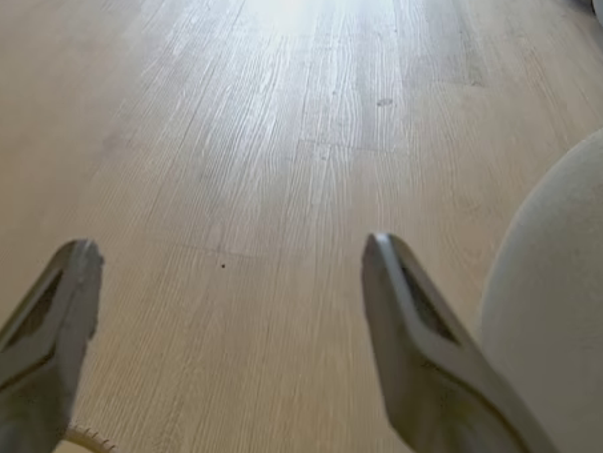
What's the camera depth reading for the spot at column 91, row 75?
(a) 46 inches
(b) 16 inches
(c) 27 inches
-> (a) 46 inches
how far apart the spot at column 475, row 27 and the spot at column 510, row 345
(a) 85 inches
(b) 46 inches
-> (b) 46 inches
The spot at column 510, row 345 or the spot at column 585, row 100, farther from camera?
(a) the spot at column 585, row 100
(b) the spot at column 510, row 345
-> (a) the spot at column 585, row 100
